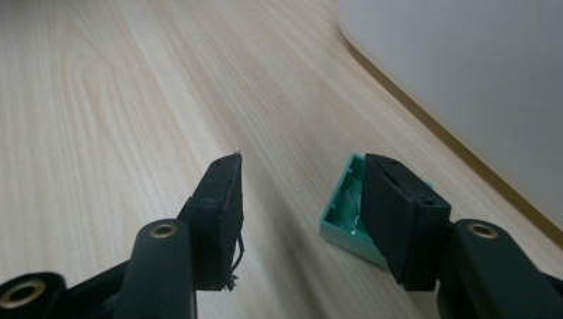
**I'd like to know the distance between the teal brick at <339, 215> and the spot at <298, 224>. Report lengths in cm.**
2.4 cm

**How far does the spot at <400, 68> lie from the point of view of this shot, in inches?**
5.5 in

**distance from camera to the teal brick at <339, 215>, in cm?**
11.4 cm

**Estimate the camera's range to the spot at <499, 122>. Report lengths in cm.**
11.1 cm

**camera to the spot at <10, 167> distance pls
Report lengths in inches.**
6.1 in

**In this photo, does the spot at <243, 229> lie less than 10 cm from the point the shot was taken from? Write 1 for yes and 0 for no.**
0

